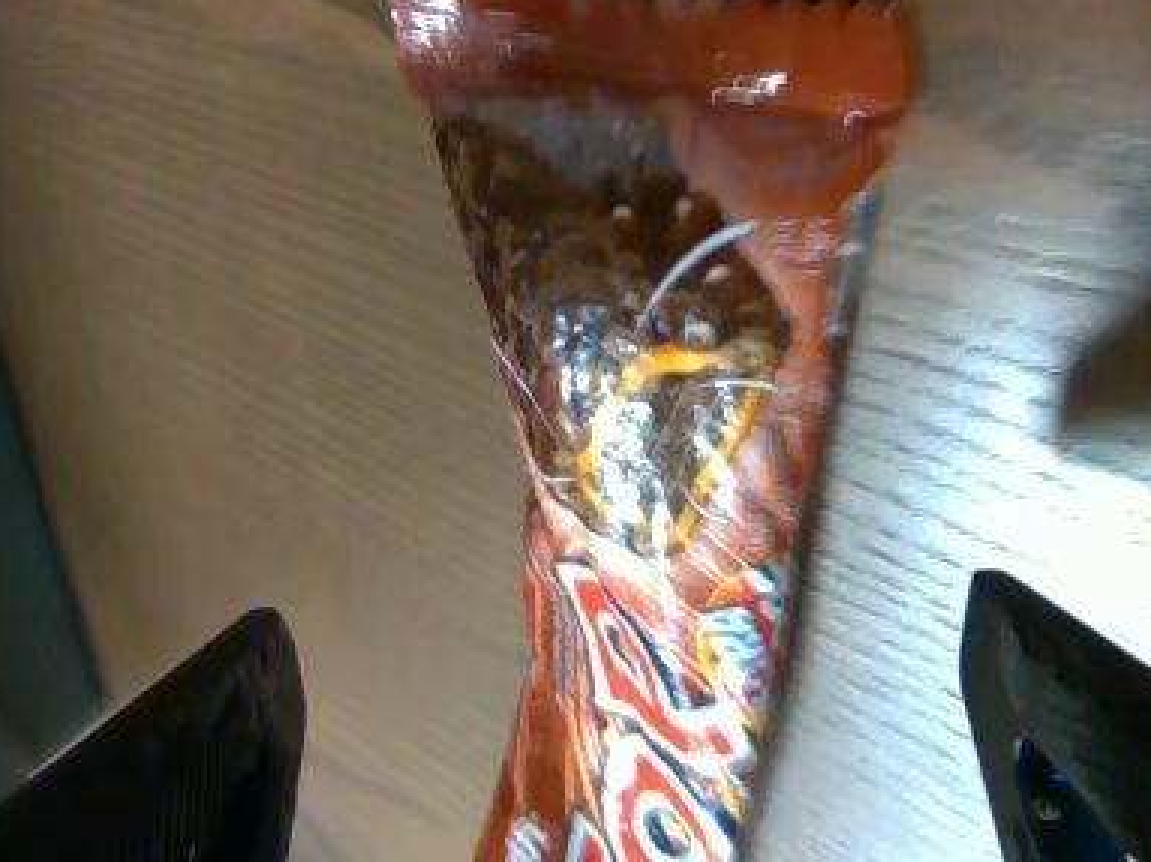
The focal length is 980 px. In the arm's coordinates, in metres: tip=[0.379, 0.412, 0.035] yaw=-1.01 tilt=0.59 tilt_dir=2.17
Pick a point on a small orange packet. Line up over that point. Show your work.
Small orange packet: at (665, 124)
Where the gripper would land: (703, 558)
Error right in the picture: about -0.009 m
Error up in the picture: about 0.048 m
Picture right, in the arm's axes = (cos(yaw), sin(yaw)) = (cos(-1.01), sin(-1.01)) = (0.532, -0.847)
Picture up, in the arm's axes = (-sin(yaw), cos(yaw)) = (0.847, 0.532)
Move = error right * picture right + error up * picture up = -0.009 * (0.532, -0.847) + 0.048 * (0.847, 0.532) = (0.036, 0.033) m
Goal = tip + move = (0.379, 0.412) + (0.036, 0.033) = (0.415, 0.445) m
Length of the move = sqrt(0.036^2 + 0.033^2) = 0.049 m
Lined up already (within 0.02 m)? 0.049 >= 0.02, so no
